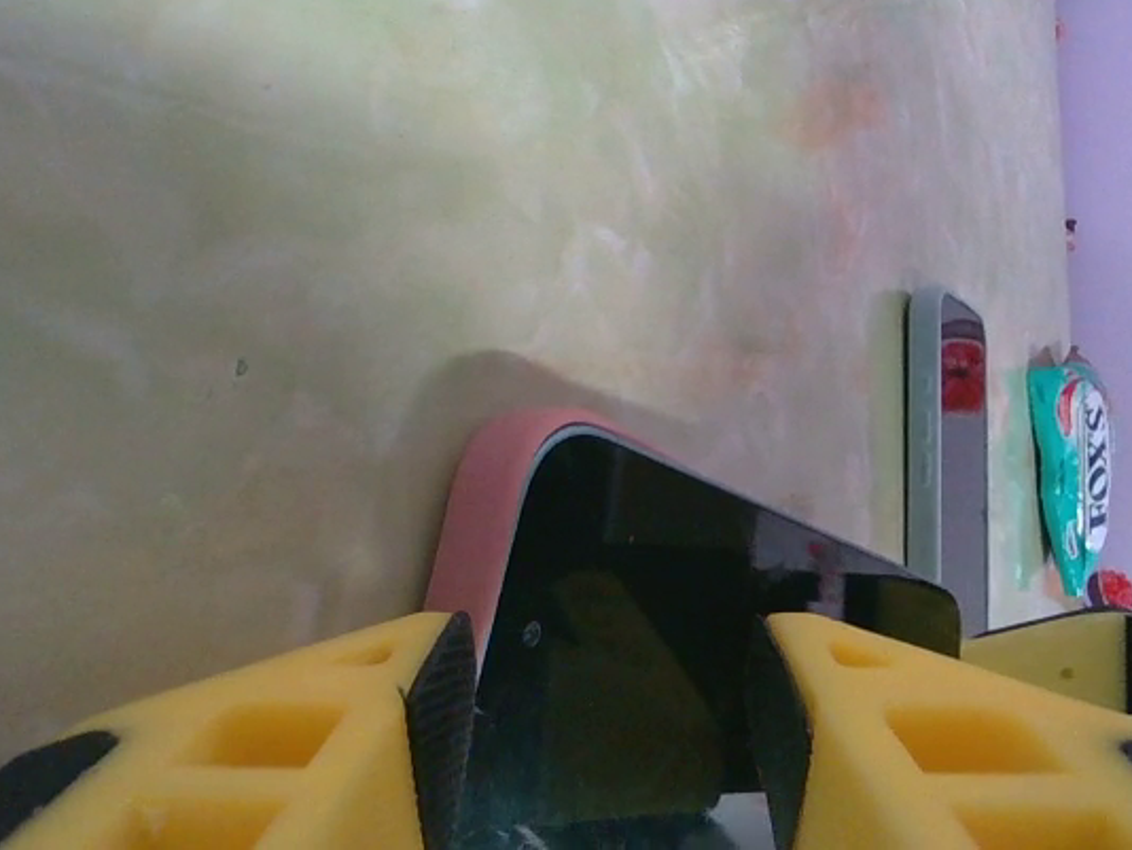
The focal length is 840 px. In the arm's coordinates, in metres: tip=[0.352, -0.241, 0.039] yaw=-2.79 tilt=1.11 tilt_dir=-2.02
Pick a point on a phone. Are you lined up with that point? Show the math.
Phone: at (948, 346)
Where the gripper would land, going straight down: (522, 590)
Offset right in the image ≈ 0.218 m
Offset up in the image ≈ 0.060 m
Image right, in the arm's axes = (cos(yaw), sin(yaw)) = (cos(-2.79), sin(-2.79)) = (-0.939, -0.344)
Image up, in the arm's axes = (-sin(yaw), cos(yaw)) = (0.344, -0.939)
Move = offset right × image right + offset up × image up = 0.218 × (-0.939, -0.344) + 0.060 × (0.344, -0.939) = (-0.184, -0.131) m
New position = tip + move = (0.352, -0.241) + (-0.184, -0.131) = (0.168, -0.372) m
Distance to move = √((-0.184)² + (-0.131)²) = 0.226 m
Lined up (within 0.02 m)? 0.226 ≥ 0.02, so no
